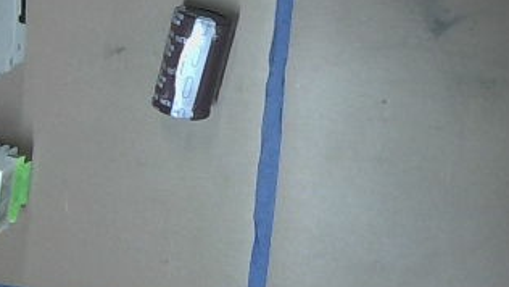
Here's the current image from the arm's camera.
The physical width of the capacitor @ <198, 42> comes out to 3.0 cm.
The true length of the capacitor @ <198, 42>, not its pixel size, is 5.4 cm.
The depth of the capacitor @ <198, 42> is 35.6 cm.
